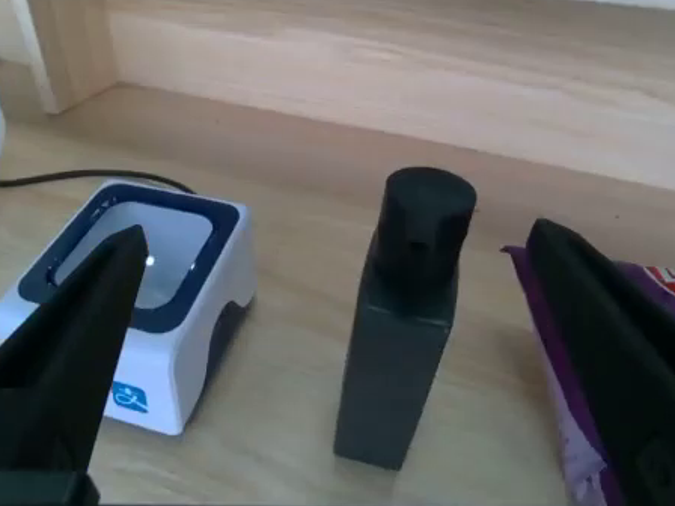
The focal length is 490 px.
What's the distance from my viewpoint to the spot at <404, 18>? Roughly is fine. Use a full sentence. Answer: Measured from the camera, the spot at <404, 18> is 45 cm away.
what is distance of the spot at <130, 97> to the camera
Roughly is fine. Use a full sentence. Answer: The camera is separated from the spot at <130, 97> by 54 cm.
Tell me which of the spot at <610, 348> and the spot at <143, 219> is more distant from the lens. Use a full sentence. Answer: Comparing how far the spot at <610, 348> and the spot at <143, 219> are from the camera, the farther is the spot at <143, 219>.
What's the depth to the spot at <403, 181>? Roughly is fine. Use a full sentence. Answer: The spot at <403, 181> lies at roughly 17 cm from the camera.
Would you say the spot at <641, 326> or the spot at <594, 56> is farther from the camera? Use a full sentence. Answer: Seen from the camera, of the spot at <641, 326> and the spot at <594, 56> the further one is the spot at <594, 56>.
